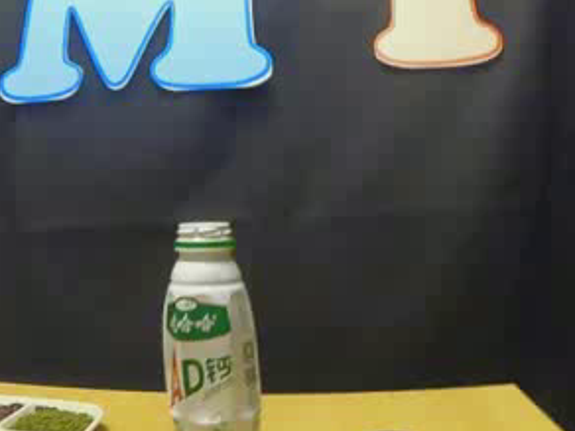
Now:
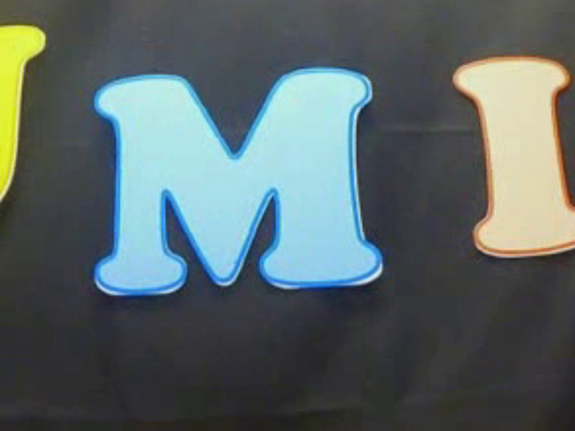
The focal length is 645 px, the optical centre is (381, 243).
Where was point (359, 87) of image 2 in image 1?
out of view
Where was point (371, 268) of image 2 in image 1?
[260, 71]
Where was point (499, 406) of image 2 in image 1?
[402, 232]
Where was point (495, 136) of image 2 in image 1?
out of view
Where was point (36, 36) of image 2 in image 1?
out of view
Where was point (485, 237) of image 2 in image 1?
[385, 47]
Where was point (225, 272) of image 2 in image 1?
[118, 76]
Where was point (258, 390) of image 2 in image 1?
[143, 203]
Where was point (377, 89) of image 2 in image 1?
out of view
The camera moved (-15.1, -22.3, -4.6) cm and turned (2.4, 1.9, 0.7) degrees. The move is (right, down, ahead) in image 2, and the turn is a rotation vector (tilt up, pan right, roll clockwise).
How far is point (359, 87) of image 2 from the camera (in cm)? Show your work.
Same point in image 1: out of view, so can't triangulate
Estimated depth ≈ 78.3 cm
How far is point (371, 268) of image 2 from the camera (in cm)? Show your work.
Same point in image 1: (260, 71)
Lens distortion: too large to triangulate
Estimated depth ≈ 77.7 cm
